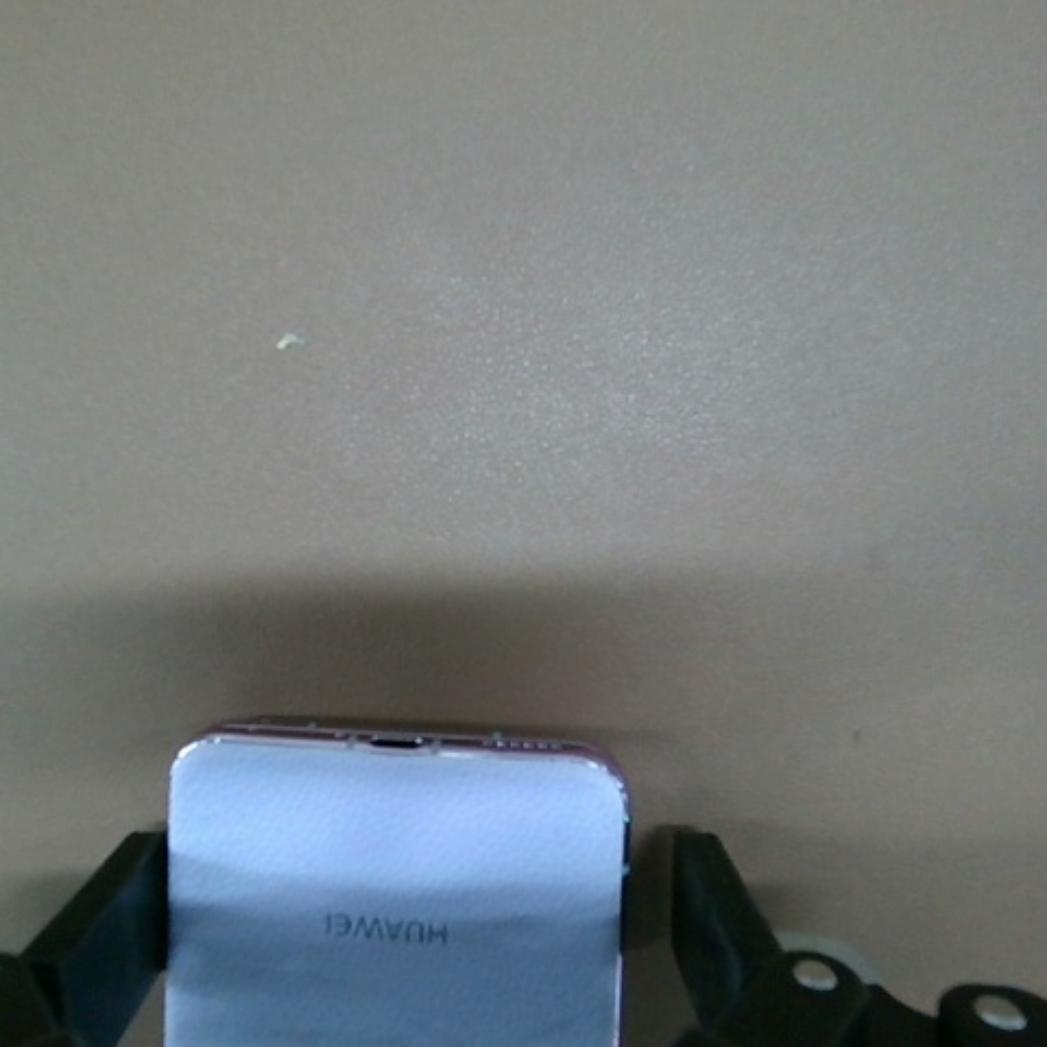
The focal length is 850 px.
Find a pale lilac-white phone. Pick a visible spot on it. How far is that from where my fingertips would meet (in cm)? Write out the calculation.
Where the fingertips would meet: at (424, 852), depth ≈ 16.4 cm
Pale lilac-white phone: at (387, 888), depth ≈ 13.2 cm
Ahead = object depth − fingertip depth = 13.2 − 16.4 = -3.2 cm
Right of the fingertips ≈ -0.4 cm
Down from the fingertips ≈ -0.6 cm
Distance = √(ahead² + right² + down²) = √((-3.2)² + (-0.4)² + (-0.6)²) = 3.3 cm
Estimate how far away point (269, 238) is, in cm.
14.8
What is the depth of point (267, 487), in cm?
14.9
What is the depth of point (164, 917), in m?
0.146
